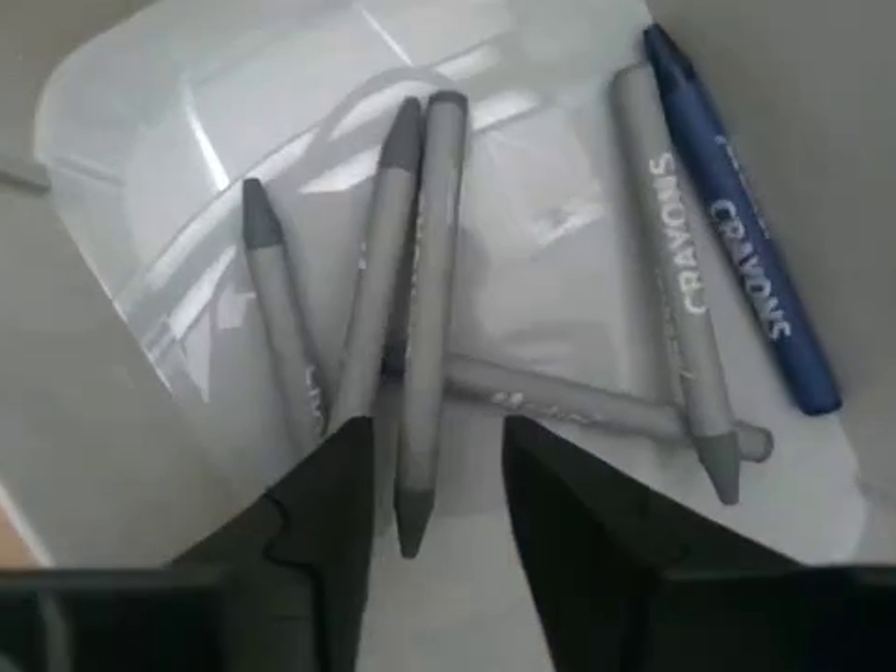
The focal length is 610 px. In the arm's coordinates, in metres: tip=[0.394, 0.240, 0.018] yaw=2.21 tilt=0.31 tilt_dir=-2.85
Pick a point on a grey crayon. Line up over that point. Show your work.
Grey crayon: pixel (422, 320)
Where the gripper would land: (441, 447)
Offset right in the image: about -0.003 m
Offset up in the image: about 0.023 m
Image right, in the arm's axes = (cos(yaw), sin(yaw)) = (cos(2.21), sin(2.21)) = (-0.597, 0.803)
Image up, in the arm's axes = (-sin(yaw), cos(yaw)) = (-0.803, -0.597)
Move = offset right * image right + offset up * image up = -0.003 * (-0.597, 0.803) + 0.023 * (-0.803, -0.597) = (-0.017, -0.016) m
New position = tip + move = (0.394, 0.240) + (-0.017, -0.016) = (0.377, 0.224) m
Distance to move = sqrt((-0.017)^2 + (-0.016)^2) = 0.023 m
Lined up to begin with (within 0.02 m)? 0.023 >= 0.02, so no
